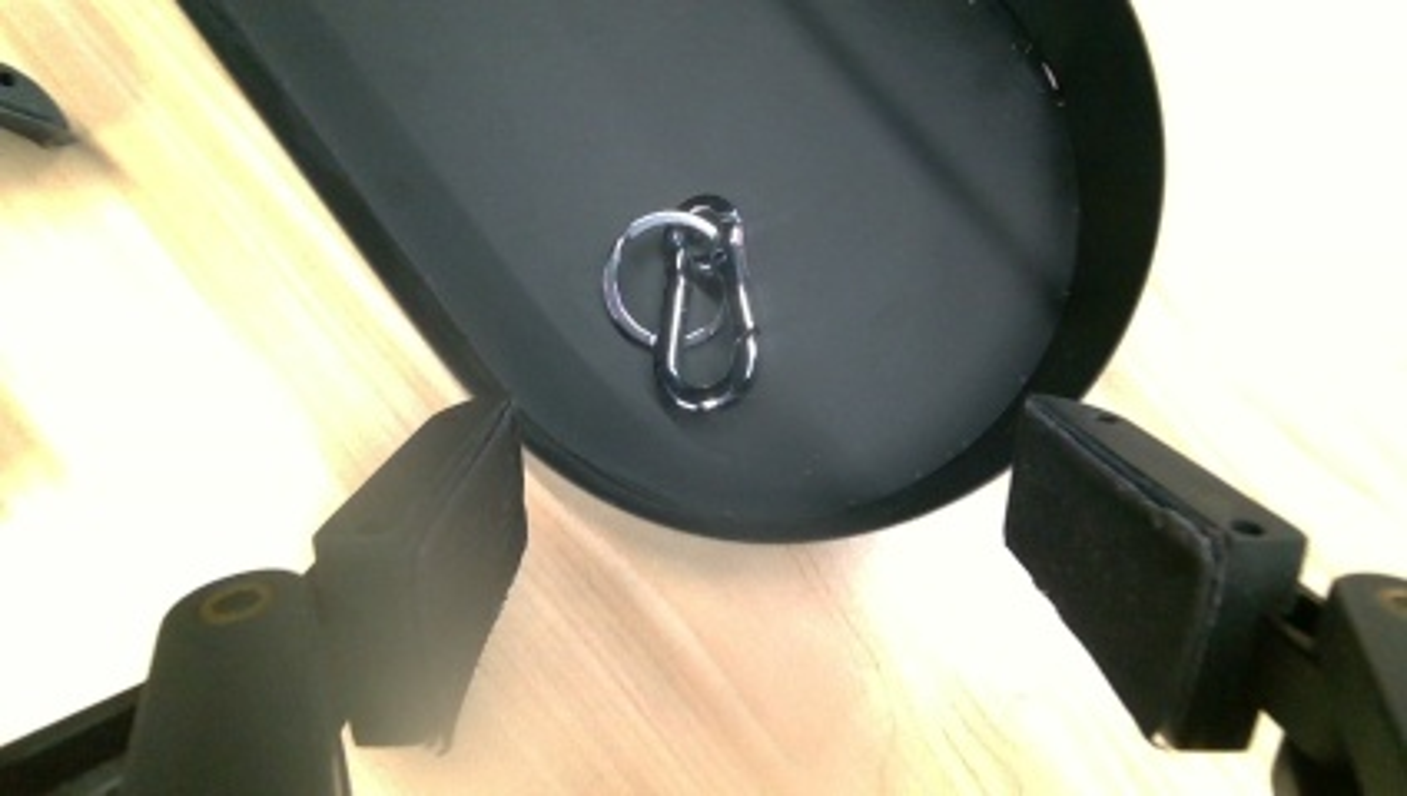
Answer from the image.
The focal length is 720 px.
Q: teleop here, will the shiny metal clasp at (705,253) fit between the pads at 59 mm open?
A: yes
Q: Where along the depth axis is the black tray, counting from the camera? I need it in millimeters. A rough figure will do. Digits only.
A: 171
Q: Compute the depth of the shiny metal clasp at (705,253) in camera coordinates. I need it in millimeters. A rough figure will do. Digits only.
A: 168
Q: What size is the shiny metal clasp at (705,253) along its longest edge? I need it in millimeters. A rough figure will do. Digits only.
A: 46
